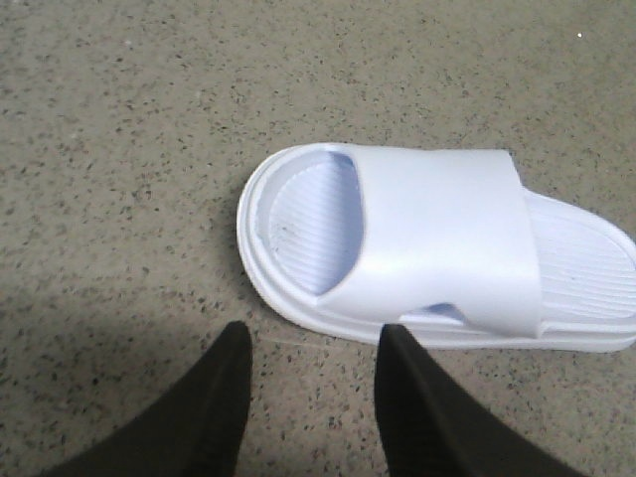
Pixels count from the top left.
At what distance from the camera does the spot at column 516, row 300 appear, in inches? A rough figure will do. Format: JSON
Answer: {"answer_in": 8}
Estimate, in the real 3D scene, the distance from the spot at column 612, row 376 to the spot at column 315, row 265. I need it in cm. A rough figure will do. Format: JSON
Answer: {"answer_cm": 19}
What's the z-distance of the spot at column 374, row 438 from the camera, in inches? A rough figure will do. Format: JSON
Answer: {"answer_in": 8}
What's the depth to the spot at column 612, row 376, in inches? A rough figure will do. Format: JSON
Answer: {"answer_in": 11}
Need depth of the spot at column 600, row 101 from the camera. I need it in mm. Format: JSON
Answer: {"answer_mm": 399}
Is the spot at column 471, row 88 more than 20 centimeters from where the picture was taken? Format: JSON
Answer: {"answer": true}
